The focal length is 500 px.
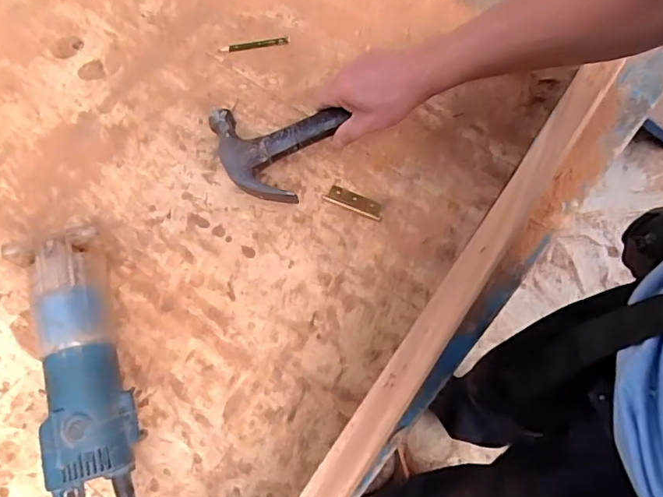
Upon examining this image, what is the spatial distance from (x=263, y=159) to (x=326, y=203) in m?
0.089

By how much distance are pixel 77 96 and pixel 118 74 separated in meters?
0.057

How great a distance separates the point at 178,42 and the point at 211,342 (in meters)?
0.387

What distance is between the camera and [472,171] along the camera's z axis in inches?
23.10

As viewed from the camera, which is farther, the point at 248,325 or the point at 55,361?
the point at 248,325

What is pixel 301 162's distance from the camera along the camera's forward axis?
0.582m

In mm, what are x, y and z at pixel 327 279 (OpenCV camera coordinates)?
(-6, 32, 542)

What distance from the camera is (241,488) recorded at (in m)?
0.479

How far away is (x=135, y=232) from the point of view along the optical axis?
54.3 cm

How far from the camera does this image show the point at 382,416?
41.2 centimetres

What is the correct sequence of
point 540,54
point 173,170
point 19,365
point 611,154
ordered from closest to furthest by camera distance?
point 540,54, point 19,365, point 173,170, point 611,154

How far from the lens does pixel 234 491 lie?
478 millimetres

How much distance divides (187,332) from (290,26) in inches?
16.19

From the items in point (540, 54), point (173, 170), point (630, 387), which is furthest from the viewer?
point (173, 170)

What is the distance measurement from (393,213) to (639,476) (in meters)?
0.309

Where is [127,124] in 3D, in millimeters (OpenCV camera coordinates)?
(-251, -152, 584)

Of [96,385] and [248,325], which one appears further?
[248,325]

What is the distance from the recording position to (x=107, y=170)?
0.564 meters

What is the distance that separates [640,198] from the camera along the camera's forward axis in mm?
1394

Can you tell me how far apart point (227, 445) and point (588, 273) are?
1121mm

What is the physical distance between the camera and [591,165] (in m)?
0.842

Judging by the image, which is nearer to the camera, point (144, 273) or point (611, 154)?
point (144, 273)

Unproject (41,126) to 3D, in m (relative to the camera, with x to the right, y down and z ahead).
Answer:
(-0.355, -0.149, 0.576)
